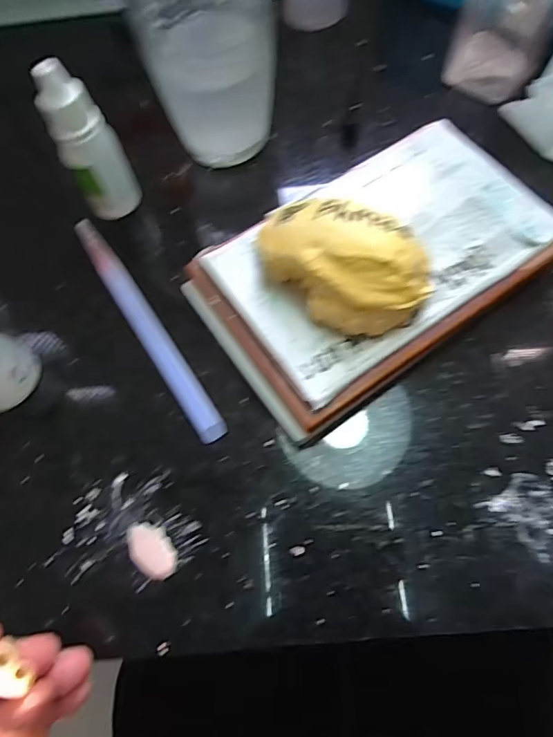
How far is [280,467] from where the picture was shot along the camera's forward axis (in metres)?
0.19

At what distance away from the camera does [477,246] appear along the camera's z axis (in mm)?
204

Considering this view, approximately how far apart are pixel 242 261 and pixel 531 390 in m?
0.14

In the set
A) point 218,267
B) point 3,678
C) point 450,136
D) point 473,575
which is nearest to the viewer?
point 3,678

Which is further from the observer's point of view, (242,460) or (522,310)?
(522,310)

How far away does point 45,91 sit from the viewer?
18.9 cm

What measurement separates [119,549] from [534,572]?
0.16 m

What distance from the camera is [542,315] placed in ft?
0.70

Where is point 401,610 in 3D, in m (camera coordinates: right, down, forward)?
(0.047, 0.091, 0.172)

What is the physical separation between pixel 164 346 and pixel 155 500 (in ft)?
0.23

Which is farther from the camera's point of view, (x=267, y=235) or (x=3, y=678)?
(x=267, y=235)

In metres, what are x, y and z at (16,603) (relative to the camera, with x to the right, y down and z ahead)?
(-0.102, 0.092, 0.179)

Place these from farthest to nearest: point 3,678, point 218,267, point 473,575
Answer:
point 218,267, point 473,575, point 3,678

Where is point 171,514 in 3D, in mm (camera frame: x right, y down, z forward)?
(-44, 60, 189)

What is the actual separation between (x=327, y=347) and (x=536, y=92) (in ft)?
0.56

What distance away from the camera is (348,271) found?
0.17 m

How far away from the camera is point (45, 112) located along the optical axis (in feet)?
0.64

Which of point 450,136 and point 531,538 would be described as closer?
point 531,538

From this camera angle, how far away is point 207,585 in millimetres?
179

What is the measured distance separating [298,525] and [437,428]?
7.2 cm

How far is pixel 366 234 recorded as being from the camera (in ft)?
0.55

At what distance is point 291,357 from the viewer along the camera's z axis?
18.6 centimetres

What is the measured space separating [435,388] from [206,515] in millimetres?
113
